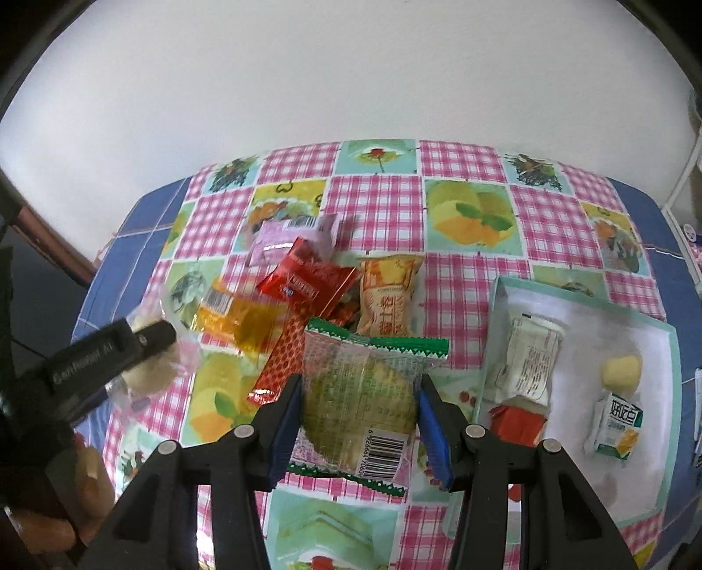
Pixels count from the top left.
- What's the distance to the spot at (244,215) from the camera position?
- Looks like 35.0 centimeters.
- What's the distance to the spot at (191,453) from the camera position?
- Looks like 6.3 centimeters.
- What's the distance to the spot at (480,490) from the camera position?
- Looks like 4.9 centimeters.
- What's the distance to the spot at (428,290) from the camera position?
- Looks like 26.2 centimeters.
- What's the distance to the spot at (235,302) from the camera position?
- Looks like 24.0 centimeters.
- What's the distance to the spot at (366,365) from the camera position?
- Looks like 10.5 centimeters.
- Determine whether the spot at (459,278) is positioned at a distance of less than 20 centimeters from the camera. Return a boolean.
- false
